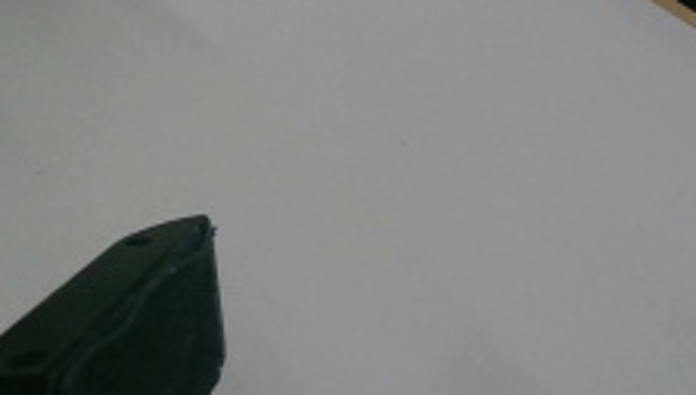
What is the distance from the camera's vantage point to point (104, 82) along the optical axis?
0.26m

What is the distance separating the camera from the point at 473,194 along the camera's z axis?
0.26m

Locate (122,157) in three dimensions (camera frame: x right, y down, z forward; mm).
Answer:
(-72, -13, 234)

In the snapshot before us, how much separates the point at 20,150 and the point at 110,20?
0.292ft

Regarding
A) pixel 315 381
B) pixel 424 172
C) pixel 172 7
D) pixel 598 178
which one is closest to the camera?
pixel 315 381

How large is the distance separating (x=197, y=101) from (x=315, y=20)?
0.09m

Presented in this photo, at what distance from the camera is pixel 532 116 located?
0.31 m

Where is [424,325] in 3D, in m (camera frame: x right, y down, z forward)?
(0.023, 0.039, 0.204)

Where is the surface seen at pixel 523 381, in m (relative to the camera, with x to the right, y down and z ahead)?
(0.052, 0.054, 0.195)

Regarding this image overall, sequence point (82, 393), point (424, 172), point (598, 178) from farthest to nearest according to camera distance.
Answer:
point (598, 178)
point (424, 172)
point (82, 393)

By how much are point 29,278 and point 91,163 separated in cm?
4.9

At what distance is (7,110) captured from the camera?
24.0 cm

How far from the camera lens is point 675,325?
223 millimetres

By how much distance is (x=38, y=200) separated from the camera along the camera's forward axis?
0.21m

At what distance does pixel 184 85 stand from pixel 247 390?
0.14 metres

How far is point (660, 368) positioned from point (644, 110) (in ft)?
0.57

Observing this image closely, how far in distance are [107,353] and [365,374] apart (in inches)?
4.97

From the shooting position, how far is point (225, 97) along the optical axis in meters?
0.27

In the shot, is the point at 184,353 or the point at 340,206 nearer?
the point at 184,353

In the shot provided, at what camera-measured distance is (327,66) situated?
0.30m

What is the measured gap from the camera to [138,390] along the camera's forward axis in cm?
7.4

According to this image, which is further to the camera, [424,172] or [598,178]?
[598,178]
